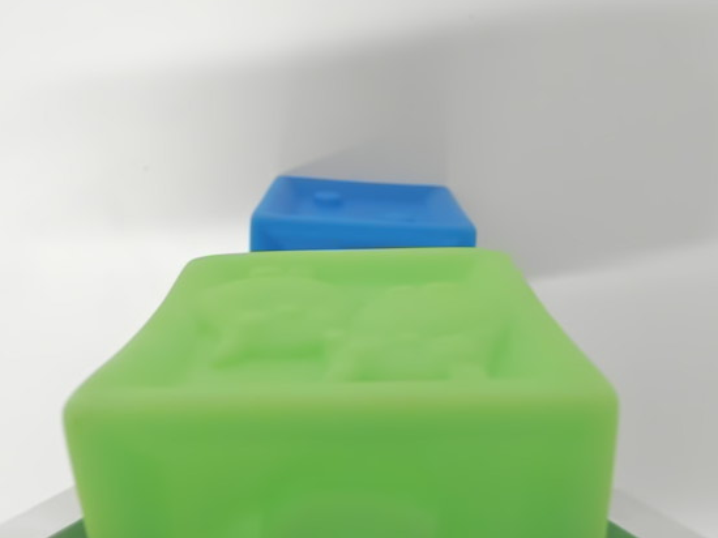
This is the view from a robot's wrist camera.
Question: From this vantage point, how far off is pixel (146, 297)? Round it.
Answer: 21 cm

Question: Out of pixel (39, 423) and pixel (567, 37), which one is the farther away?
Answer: Pixel (39, 423)

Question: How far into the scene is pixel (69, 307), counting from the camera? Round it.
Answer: 22 cm

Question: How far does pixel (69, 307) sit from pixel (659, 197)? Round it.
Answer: 19 cm

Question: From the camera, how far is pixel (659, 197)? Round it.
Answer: 20 cm

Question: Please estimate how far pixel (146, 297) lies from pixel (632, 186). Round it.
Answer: 16 cm

